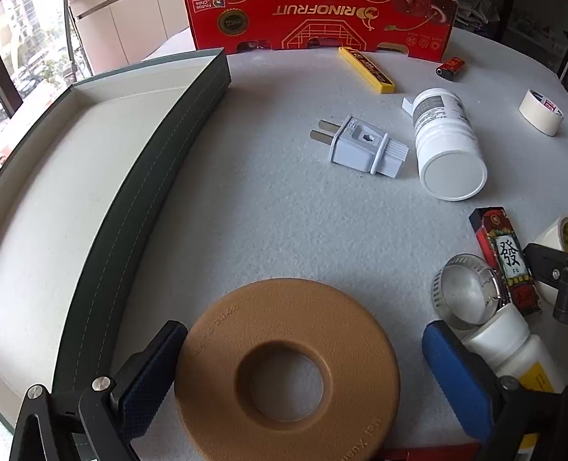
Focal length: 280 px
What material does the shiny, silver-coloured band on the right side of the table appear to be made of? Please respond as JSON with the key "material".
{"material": "metal"}
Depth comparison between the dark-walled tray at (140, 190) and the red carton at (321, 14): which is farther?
the red carton
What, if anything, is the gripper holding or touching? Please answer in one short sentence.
The gripper's left finger appears to be touching a brown ring-shaped object, but the gripper is not clasping it on both sides.
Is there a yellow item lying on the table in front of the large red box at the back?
Yes, there is.
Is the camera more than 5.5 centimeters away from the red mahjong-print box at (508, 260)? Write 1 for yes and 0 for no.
1
